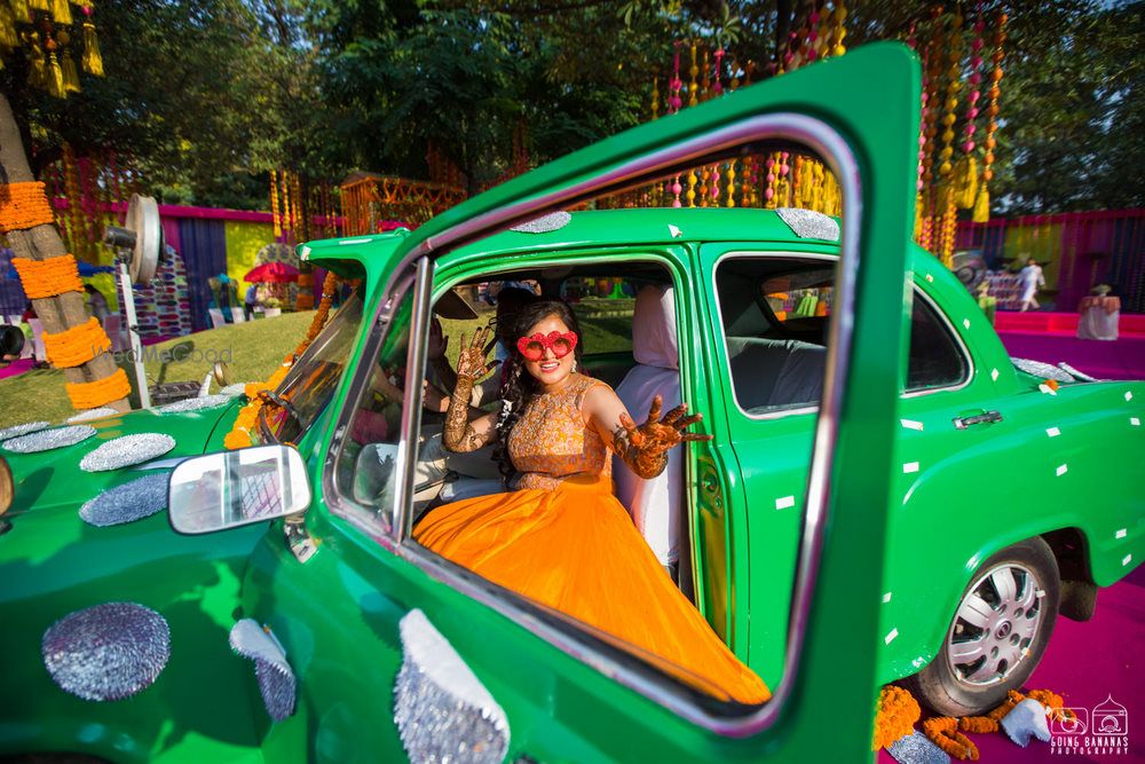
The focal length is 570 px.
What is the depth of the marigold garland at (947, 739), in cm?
217.6
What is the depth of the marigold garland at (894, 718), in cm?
222.3
